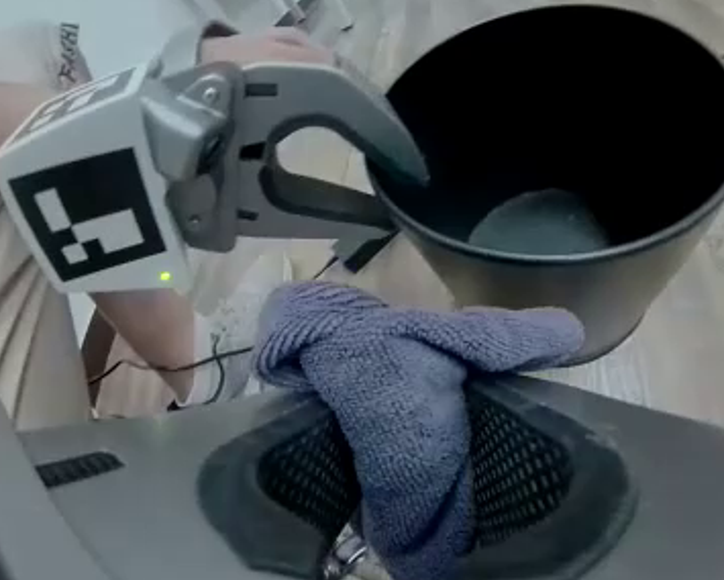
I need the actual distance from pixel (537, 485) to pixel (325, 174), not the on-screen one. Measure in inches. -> 25.9
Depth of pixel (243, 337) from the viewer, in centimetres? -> 44.6
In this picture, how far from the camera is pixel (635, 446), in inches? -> 2.0
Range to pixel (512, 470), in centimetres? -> 8.1
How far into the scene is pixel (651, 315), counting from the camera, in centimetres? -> 23.9
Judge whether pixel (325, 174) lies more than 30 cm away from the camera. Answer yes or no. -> Yes
